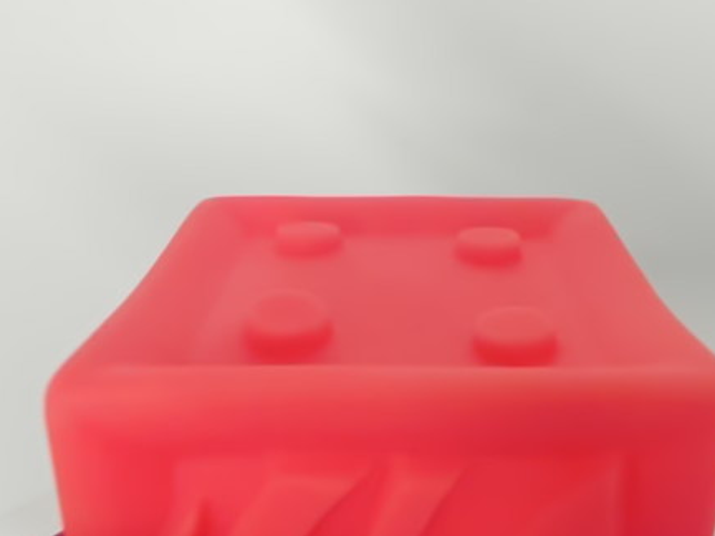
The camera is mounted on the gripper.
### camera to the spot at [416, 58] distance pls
Roughly 24 centimeters.

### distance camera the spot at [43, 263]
Roughly 27 centimeters.

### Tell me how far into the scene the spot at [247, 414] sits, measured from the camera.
Roughly 7 centimeters.

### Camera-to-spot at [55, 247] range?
Roughly 27 centimeters.

